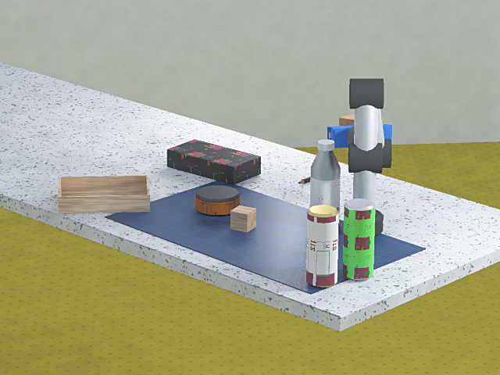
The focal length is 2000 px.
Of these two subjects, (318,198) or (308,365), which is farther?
(308,365)

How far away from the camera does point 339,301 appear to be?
334.3 centimetres

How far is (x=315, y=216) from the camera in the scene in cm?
334.8

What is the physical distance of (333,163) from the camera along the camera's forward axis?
3.625 meters

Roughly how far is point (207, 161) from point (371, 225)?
0.606m

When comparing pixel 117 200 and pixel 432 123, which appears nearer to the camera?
pixel 117 200

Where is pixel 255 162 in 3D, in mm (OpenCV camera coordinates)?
(10, -50, 3925)

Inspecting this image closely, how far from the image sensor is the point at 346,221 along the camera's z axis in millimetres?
3396

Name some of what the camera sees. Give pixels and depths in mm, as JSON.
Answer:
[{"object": "tray", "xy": [104, 194], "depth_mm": 3825}, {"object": "block", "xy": [243, 219], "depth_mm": 3638}]

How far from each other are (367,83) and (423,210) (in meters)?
0.330

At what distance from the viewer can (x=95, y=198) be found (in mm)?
3726

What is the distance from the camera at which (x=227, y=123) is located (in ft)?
22.135

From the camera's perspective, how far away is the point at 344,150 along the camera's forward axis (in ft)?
22.227

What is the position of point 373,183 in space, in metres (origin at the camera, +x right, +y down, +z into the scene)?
(0.224, -0.006, 3.605)

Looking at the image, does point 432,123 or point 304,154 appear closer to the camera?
point 304,154

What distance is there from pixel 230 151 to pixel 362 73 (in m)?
2.827

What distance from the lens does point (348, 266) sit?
3418 millimetres

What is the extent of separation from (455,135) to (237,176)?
3.054 meters
